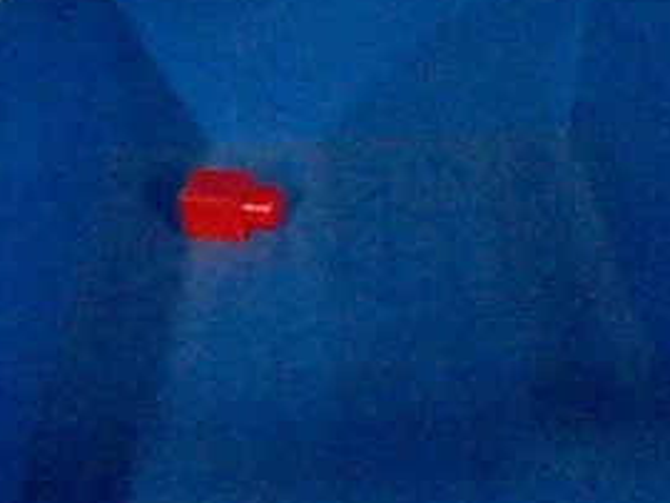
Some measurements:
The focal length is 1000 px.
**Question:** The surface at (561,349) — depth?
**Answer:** 52.4 centimetres

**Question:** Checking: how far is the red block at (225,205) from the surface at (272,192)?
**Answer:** 3.1 centimetres

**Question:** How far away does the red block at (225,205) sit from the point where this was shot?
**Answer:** 59.5 centimetres

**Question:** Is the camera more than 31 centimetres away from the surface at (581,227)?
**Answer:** yes

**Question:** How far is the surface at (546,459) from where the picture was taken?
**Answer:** 46.9 centimetres

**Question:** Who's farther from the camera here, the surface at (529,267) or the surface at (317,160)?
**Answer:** the surface at (317,160)

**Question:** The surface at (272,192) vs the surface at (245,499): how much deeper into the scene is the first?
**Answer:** 14.8 centimetres

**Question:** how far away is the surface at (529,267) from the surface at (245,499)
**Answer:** 21.8 centimetres

